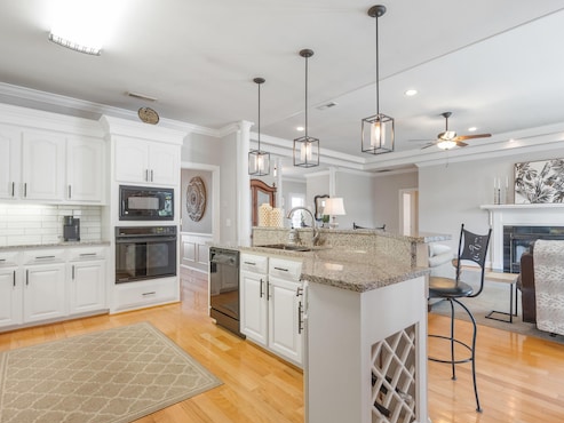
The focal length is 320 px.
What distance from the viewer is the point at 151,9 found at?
2463 millimetres

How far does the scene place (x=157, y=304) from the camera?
435cm

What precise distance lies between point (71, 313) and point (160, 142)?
2353mm

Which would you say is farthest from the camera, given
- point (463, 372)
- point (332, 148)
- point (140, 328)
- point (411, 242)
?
point (332, 148)

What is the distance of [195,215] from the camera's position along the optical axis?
24.2 feet

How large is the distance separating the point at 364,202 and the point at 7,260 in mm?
8636

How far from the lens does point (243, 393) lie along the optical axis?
7.14 feet

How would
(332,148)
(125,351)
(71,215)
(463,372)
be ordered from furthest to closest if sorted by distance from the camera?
(332,148), (71,215), (125,351), (463,372)

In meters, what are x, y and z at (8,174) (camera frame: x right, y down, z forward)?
(-2.95, -0.40, 3.57)

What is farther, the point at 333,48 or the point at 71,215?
the point at 71,215

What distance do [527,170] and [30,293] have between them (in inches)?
332

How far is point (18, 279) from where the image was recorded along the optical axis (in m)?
3.44

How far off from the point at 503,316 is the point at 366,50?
132 inches

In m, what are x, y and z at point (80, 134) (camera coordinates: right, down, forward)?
(-2.45, -0.94, 4.03)

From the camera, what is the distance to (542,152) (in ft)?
20.7

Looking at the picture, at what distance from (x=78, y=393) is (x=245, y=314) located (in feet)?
4.46

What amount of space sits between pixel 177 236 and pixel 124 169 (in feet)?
3.55

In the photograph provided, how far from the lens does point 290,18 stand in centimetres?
256

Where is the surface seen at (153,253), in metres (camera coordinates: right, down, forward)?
(-1.68, 0.56, 4.27)

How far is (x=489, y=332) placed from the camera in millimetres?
3166

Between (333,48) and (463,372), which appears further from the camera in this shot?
(333,48)

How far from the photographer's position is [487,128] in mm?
6085

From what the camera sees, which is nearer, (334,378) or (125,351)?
(334,378)
